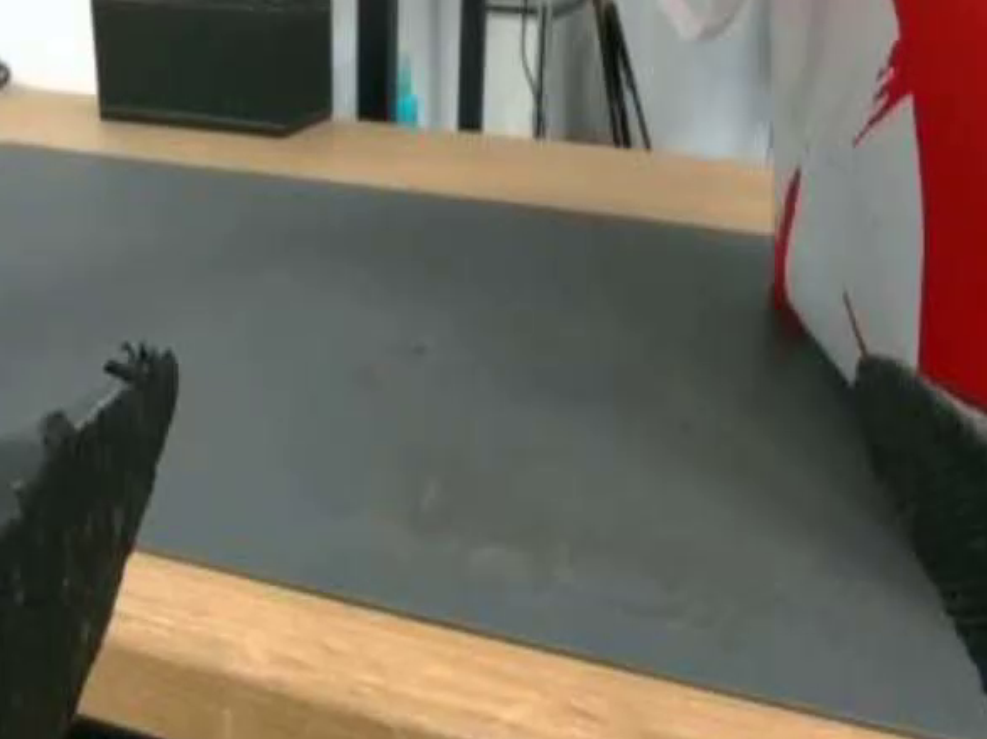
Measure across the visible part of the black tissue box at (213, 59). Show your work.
Actual size ≈ 22.8 cm
Endpoints: (96, 53), (330, 66)
Size in the image = √((330 - 96)² + (66 - 53)²) = 234 px
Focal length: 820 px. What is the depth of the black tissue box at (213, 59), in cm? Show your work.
Distance from the camera = focal length · actual size / size in the image = 820 · 22.8 / 234 = 79.9 cm
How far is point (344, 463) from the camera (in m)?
0.313
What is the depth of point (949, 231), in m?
0.240
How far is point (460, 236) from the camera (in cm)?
53.6
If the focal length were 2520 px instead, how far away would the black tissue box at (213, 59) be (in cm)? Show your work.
Distance from the camera = focal length · actual size / size in the image = 2520 · 22.8 / 234 = 245.5 cm
